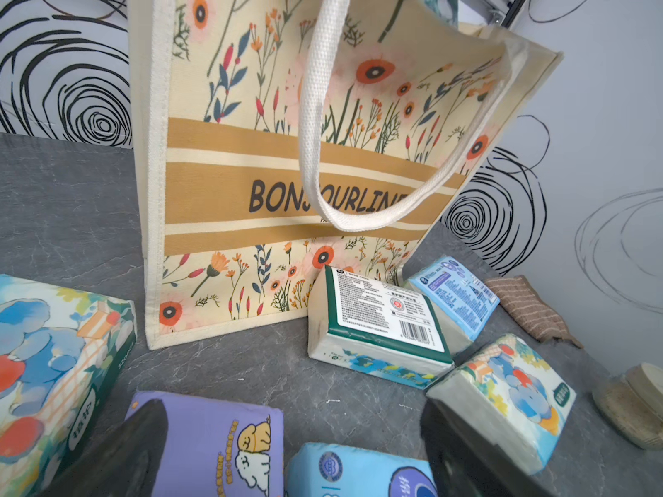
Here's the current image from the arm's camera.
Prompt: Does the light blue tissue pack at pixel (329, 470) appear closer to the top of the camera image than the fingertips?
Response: no

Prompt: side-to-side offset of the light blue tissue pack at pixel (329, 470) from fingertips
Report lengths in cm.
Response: 2.2 cm right

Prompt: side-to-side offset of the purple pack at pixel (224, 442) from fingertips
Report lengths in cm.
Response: 4.2 cm left

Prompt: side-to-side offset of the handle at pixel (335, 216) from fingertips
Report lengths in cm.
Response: 3.6 cm right

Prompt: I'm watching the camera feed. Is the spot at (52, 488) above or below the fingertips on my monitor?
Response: below

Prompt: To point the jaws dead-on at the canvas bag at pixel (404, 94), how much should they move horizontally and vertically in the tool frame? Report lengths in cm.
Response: 10.1 cm right / 9.4 cm up

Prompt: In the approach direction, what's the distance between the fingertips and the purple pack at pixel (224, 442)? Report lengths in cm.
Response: 3.7 cm

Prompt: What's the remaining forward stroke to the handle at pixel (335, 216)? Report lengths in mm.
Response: 170 mm

